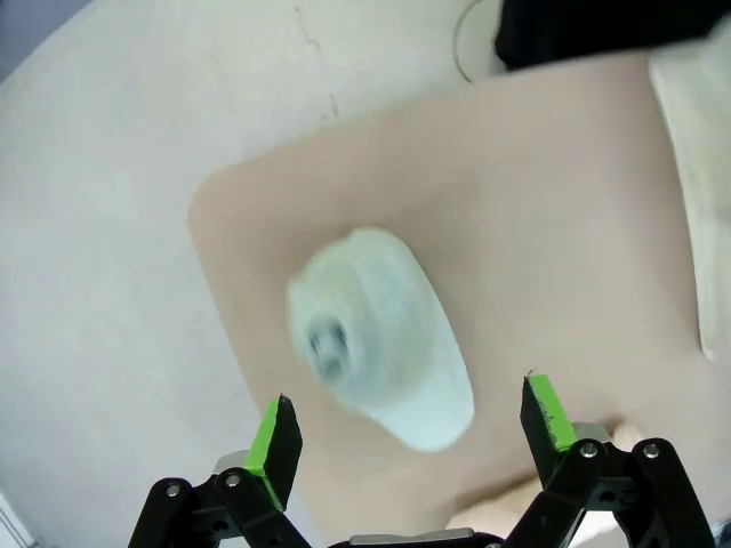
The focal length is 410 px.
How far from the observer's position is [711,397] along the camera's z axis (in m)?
0.311

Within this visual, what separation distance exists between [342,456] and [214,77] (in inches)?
48.36

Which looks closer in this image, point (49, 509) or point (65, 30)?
point (65, 30)

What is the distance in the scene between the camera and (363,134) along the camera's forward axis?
304 mm

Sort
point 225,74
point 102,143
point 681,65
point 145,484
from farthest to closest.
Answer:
point 145,484, point 102,143, point 225,74, point 681,65

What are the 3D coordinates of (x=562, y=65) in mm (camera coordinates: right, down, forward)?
(156, -167, 269)

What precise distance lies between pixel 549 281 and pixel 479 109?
146mm

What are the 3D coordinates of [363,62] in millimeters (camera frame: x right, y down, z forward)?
(1, -637, 1106)

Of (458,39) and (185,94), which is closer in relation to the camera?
(458,39)

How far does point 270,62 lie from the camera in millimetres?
1131

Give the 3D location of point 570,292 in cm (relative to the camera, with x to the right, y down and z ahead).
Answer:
(16.9, 1.1, 31.0)

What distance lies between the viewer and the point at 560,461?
92 millimetres

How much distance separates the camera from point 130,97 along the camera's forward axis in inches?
47.87

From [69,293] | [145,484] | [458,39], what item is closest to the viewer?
[458,39]

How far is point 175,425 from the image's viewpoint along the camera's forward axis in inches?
59.04

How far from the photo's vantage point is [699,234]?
0.884ft

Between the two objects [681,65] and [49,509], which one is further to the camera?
[49,509]

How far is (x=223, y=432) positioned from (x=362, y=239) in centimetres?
142.2

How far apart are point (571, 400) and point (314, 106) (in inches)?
42.67

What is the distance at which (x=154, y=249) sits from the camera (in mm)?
1332

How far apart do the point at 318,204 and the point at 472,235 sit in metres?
0.123

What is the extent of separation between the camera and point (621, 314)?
30.7 centimetres

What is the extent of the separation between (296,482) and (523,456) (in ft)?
0.752
